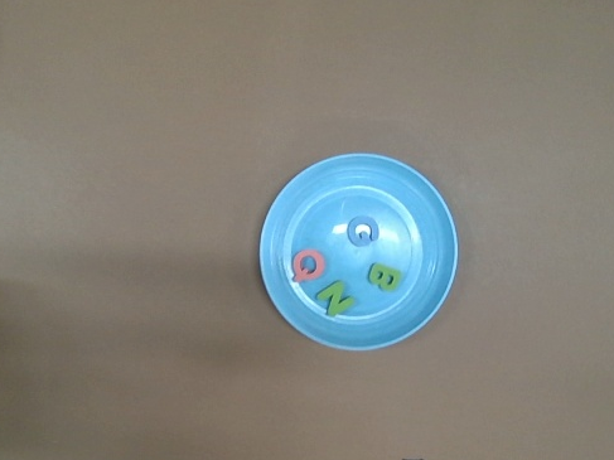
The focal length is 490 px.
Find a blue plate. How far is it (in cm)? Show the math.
Position in the image: (359, 236)
Edge pixels: (260, 252), (457, 252)
Span in the image = 457 - 260 = 197 px
Real span ≈ 19.8 cm
Depth = focal length × real span / span in the image = 490 × 19.8 / 197 = 49.2 cm
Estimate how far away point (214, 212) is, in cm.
52.3
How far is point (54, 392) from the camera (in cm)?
55.6
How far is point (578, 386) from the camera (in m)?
0.513
